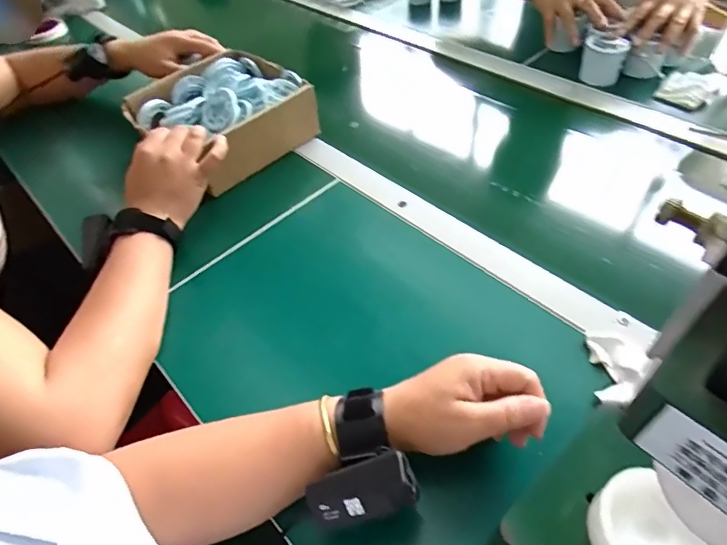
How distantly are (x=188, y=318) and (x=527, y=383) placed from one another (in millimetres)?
339

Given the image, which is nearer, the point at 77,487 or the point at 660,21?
the point at 77,487

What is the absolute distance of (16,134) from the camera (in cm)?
72.4

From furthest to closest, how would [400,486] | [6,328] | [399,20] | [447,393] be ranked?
[399,20], [6,328], [447,393], [400,486]

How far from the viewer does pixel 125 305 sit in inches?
17.07

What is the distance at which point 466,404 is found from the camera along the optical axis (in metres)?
0.311

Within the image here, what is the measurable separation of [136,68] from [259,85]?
26.2 cm

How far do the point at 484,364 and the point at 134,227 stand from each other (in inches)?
14.90

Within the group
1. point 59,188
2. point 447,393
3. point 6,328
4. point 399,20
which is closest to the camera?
point 447,393

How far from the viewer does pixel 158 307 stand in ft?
1.470

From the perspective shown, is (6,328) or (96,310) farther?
(96,310)

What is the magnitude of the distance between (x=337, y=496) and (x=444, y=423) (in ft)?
0.274

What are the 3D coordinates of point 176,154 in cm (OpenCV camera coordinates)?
(-20.9, -13.2, 51.5)

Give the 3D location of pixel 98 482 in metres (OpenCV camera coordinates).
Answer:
(-0.169, 0.134, 0.294)

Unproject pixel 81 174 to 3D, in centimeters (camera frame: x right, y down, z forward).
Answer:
(-50.3, -17.5, 82.3)

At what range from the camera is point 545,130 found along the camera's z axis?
3.599 feet

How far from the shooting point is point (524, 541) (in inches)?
11.04

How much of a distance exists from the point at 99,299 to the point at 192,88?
383 mm

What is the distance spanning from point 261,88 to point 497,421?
0.535 meters

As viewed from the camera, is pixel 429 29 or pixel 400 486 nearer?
pixel 400 486

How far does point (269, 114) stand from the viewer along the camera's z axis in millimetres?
577

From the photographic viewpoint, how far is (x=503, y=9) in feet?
3.336

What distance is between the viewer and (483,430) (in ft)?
1.018
